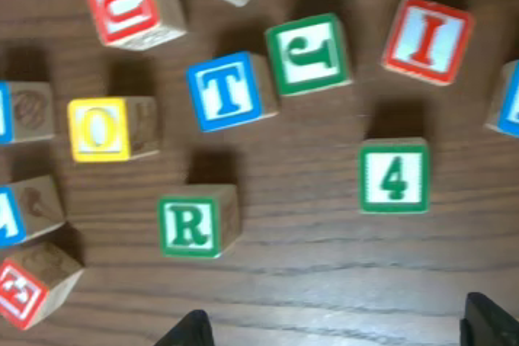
Operator: Sweeping your gaze from the left side of the picture, which of the green block at (307, 39) or the red-bordered cube at (431, 34) would you notice earlier?
Robot: The green block
Operator: Would pushing the green block at (307, 39) toward the red-bordered cube at (431, 34) send it rightward in this image?
Robot: Yes
